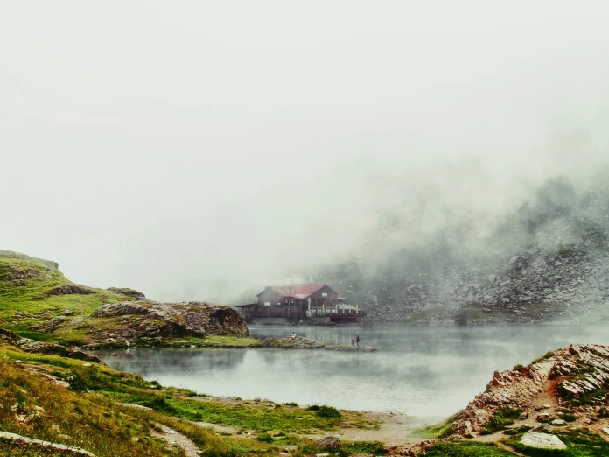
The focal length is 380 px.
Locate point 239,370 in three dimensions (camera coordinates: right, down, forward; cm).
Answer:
(-1210, 2637, 7007)

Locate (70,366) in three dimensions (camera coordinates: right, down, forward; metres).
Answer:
(-23.08, 13.61, 37.09)

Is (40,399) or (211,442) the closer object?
(40,399)

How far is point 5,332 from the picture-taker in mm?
43536

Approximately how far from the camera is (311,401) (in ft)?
151

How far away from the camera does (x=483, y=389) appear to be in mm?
50641

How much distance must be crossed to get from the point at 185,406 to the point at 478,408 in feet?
81.7

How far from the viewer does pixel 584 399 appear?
25.9 metres

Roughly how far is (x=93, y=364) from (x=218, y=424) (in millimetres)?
23437

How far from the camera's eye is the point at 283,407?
130 feet

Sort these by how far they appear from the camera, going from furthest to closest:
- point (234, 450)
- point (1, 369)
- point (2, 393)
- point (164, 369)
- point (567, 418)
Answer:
point (164, 369), point (567, 418), point (234, 450), point (1, 369), point (2, 393)

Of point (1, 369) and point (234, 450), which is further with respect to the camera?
point (234, 450)

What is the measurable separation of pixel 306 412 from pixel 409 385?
24233 mm

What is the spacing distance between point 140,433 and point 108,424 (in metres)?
2.49

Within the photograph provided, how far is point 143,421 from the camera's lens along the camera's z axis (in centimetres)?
2125

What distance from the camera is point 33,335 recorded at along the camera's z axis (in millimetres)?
77005

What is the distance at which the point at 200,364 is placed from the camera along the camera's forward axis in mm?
76206

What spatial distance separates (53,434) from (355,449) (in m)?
17.2

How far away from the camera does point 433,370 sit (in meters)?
66.7

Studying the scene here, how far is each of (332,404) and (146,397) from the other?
21.3 m

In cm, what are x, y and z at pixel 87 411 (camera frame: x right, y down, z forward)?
(-941, 791, 1629)

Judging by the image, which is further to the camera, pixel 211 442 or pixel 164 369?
pixel 164 369

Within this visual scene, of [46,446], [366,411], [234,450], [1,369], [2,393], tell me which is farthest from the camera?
[366,411]
